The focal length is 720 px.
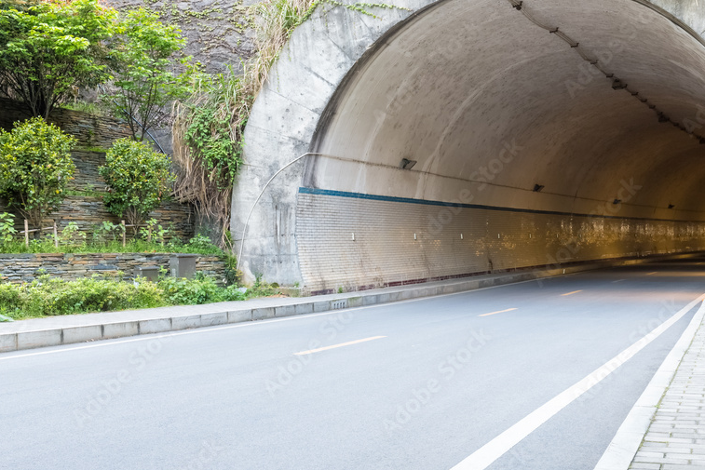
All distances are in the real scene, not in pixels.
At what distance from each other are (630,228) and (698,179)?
7.90 metres

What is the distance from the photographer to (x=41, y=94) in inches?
782

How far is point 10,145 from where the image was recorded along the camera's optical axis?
15.6 metres

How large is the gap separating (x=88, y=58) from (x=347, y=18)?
7497 millimetres

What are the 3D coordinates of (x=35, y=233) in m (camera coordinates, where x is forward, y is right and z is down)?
(16.23, -7.08, -0.04)

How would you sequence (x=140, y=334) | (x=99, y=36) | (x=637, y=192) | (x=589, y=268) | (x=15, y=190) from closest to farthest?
(x=140, y=334)
(x=15, y=190)
(x=99, y=36)
(x=589, y=268)
(x=637, y=192)

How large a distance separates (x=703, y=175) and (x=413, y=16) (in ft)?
104

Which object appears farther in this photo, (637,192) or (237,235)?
(637,192)

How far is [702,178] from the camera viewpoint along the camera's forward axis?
41581mm

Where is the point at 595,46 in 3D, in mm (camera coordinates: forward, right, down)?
(17838, 6072, -4722)

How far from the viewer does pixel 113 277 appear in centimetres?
1546

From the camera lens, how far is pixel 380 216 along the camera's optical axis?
1905 centimetres

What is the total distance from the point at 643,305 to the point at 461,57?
23.9ft

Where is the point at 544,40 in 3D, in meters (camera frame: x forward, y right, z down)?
(17.54, 4.71, -4.78)

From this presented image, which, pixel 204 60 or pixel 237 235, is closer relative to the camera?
pixel 237 235

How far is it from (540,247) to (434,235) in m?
8.36

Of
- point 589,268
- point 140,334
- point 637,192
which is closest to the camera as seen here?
point 140,334

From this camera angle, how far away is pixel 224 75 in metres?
24.6

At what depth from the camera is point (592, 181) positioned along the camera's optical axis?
104 feet

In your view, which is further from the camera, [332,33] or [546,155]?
[546,155]

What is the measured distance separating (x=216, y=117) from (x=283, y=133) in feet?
6.85

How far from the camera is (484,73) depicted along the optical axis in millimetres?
18684

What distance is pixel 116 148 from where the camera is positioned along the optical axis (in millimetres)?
18035
